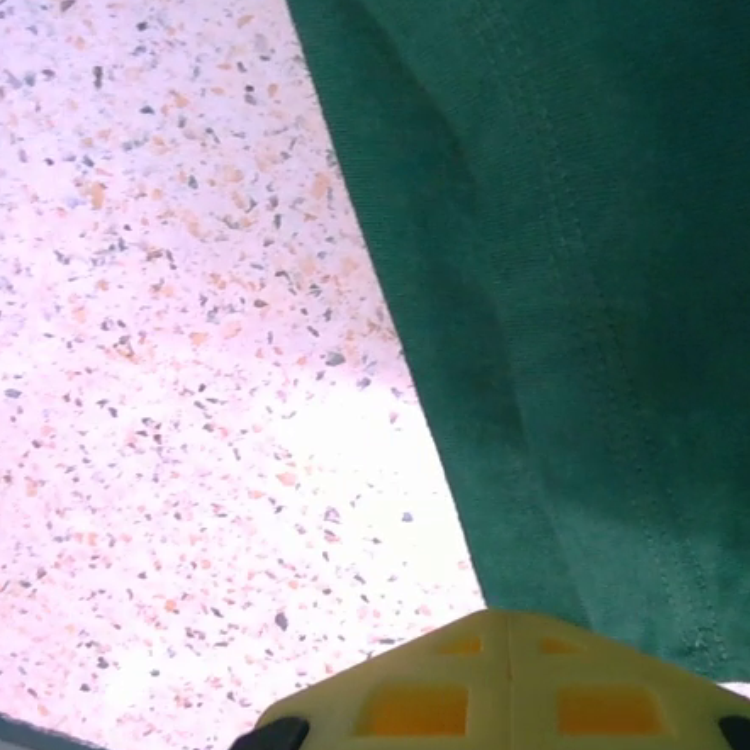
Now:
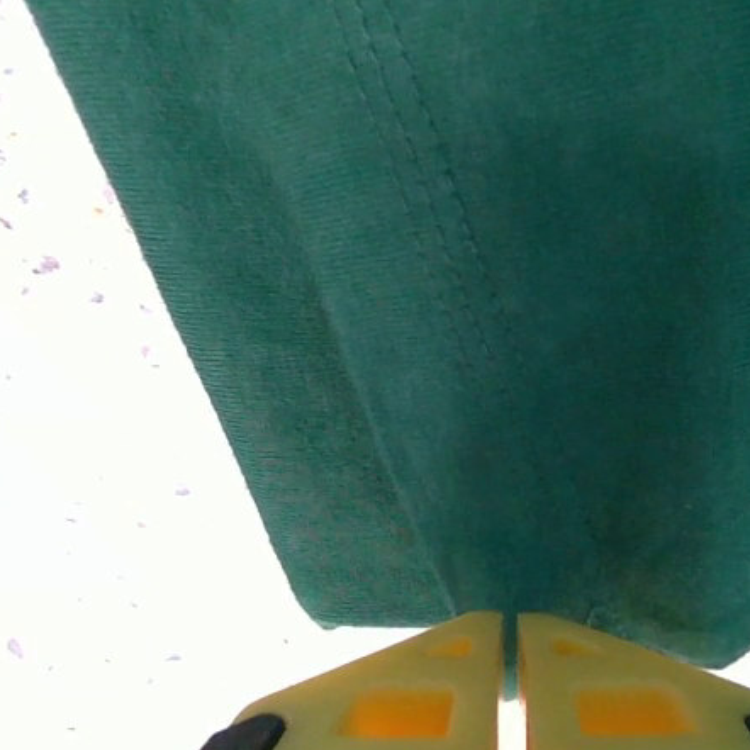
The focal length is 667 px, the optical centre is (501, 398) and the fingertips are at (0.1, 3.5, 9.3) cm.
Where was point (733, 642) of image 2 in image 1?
out of view
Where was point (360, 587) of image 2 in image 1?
[533, 599]
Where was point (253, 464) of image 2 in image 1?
[464, 503]
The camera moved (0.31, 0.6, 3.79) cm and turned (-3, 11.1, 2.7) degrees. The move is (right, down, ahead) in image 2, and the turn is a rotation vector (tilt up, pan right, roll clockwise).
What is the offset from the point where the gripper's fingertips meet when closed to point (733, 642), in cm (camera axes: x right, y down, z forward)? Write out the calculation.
In image 1: out of view, so can't triangulate
Estimated depth ≈ 9.7 cm
Right of the camera = (x - centre x) × depth / focal length = (733 - 501) × 9.7 / 667 = 3.4 cm
Down from the camera = (y - centre y) × depth / focal length = (642 - 398) × 9.7 / 667 = 3.5 cm
From the fingertips = (right, down, depth) - fingertips = (3.4, 3.5, 9.7) - (0.1, 3.5, 9.3) = (3.3, 0.0, 0.4) cm
Would the fingertips close on that exact spot? maybe
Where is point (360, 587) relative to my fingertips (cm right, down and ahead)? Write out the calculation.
In image 1: (533, 599)
Lens distortion: small
Without the rotation = (533, 599) rotated by (3, -11.1, -2.7) degrees = (412, 564)
Disparity in x = 412 - 360 = 52 px
Pixels from centre = 412 - 501 = -89 px
Depth = (focal length × move right - pixels from centre × move ahead) / disparity = (667 × 0.31 - (-89) × 3.79) / 52 = (206.77 - (-337.31)) / 52 = 544.08 / 52 = 10.5 cm
Right of the camera = (x - centre x) × depth / focal length = (360 - 501) × 10.5 / 667 = -2.2 cm
Down from the camera = (y - centre y) × depth / focal length = (587 - 398) × 10.5 / 667 = 3.0 cm
From the fingertips = (right, down, depth) - fingertips = (-2.2, 3.0, 10.5) - (0.1, 3.5, 9.3) = (-2.3, -0.5, 1.2) cm
Would the fingertips close on that exact spot? maybe
